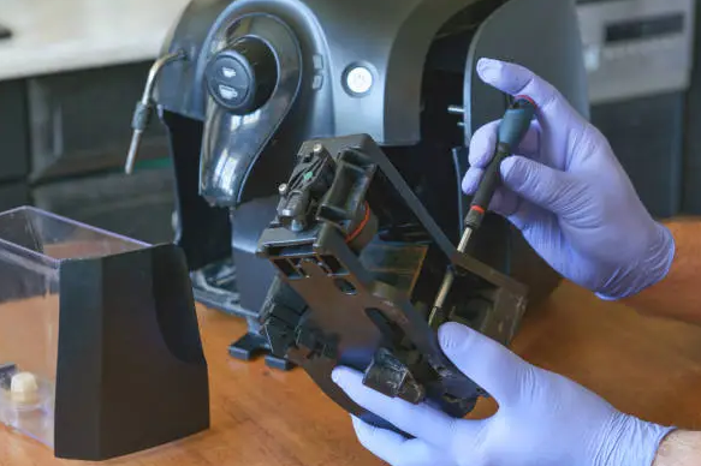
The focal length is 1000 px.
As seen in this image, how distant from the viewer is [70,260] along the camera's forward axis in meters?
0.83

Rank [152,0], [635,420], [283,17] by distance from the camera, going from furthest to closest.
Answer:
[152,0] → [283,17] → [635,420]

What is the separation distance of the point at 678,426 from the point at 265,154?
18.3 inches

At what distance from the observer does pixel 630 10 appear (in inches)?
85.3

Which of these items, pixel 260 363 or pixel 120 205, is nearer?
pixel 260 363

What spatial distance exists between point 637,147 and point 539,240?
4.25ft

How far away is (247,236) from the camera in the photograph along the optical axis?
1089mm

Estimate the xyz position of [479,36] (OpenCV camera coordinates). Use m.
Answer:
(0.13, -0.19, 0.98)

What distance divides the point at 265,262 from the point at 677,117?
152 centimetres

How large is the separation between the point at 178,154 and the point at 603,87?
4.29 ft

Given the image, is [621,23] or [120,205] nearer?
[120,205]

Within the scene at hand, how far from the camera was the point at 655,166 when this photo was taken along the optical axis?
2329mm

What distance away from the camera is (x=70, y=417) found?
2.79 feet

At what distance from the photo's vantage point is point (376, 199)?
82cm

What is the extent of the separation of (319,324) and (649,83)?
1.66m

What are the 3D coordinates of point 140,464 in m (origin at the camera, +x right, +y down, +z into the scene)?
(-0.18, 0.20, 0.86)

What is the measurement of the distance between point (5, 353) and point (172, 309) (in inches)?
7.3

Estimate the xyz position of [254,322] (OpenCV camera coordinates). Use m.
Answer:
(-0.10, 0.10, 1.08)

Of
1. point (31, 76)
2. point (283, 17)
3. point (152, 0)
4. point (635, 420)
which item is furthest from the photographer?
point (152, 0)

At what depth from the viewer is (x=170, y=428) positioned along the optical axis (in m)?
0.89

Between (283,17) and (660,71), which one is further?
(660,71)

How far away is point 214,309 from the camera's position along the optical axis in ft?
3.76

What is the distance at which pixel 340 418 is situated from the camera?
3.07 feet
